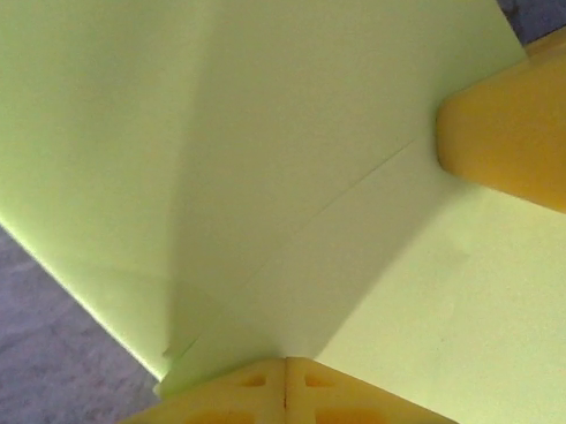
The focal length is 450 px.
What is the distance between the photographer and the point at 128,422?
2.60 inches

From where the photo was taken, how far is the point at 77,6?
60 mm

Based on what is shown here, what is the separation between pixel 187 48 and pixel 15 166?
30 millimetres

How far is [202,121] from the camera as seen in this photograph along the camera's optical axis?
0.239 feet

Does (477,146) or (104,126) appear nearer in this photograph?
(104,126)

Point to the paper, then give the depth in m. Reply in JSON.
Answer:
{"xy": [247, 121], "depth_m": 0.077}

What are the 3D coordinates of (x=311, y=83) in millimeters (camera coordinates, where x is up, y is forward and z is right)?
(23, 83, 5)

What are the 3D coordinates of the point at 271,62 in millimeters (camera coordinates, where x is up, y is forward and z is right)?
(26, 78, -2)

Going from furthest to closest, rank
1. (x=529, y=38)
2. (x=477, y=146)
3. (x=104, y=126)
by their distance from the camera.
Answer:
(x=529, y=38), (x=477, y=146), (x=104, y=126)

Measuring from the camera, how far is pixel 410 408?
0.07m

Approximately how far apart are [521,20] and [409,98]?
5.9cm

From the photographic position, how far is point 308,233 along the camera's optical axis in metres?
0.09

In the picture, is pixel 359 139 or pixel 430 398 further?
pixel 430 398

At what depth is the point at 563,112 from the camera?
2.75 inches

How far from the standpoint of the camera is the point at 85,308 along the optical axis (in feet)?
0.23

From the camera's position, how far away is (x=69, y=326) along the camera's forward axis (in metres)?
0.07

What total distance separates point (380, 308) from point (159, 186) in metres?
0.06
